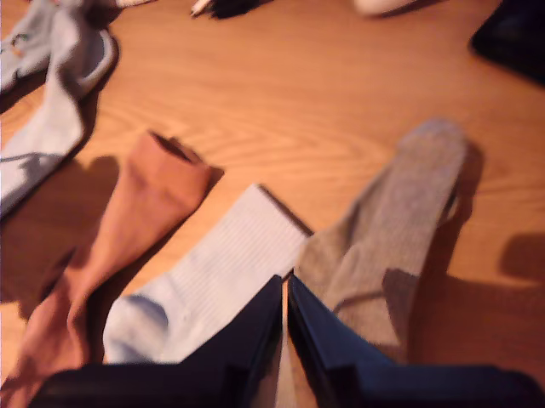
what's the real distance the point at (385, 36) to the point at (261, 138)
Round it. Answer: 13 centimetres
Identify the one closer to the camera: the point at (261, 138) or the point at (435, 149). Answer: The point at (435, 149) is nearer.
what depth is the ribbed sock at (214, 290) at
Round it. Answer: Depth: 28 centimetres.
Would the point at (461, 150) be more than 35 centimetres from the camera in this shot? Reply YES or NO. Answer: NO
depth of the point at (145, 195)
Round it. Answer: Roughly 30 centimetres.
Length of the straight line joining the ribbed sock at (214, 290) and the point at (461, 150)? Round it. Answer: ~19 centimetres
does the point at (191, 138) exceed 10 centimetres in distance from the camera
Reply YES or NO. Answer: YES
Quick one: depth of the point at (102, 289)? Round it. Answer: Close to 31 centimetres.
